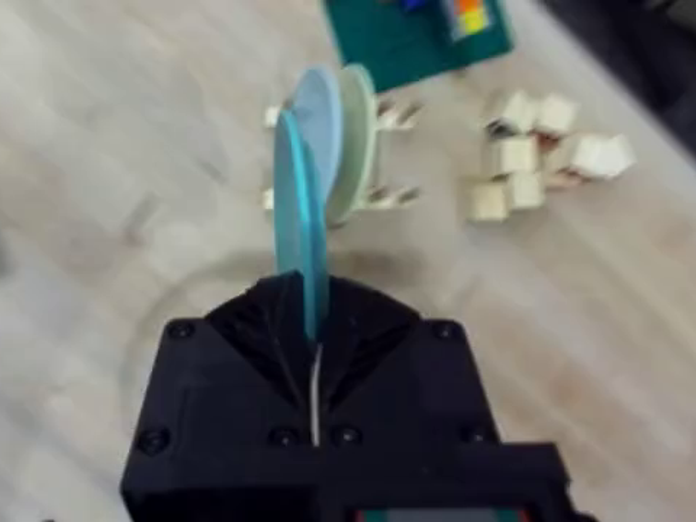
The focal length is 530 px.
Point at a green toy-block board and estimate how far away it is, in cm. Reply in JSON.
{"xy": [395, 41], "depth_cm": 47.0}
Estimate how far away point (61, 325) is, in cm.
42.4
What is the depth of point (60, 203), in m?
0.425
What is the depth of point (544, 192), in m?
0.499
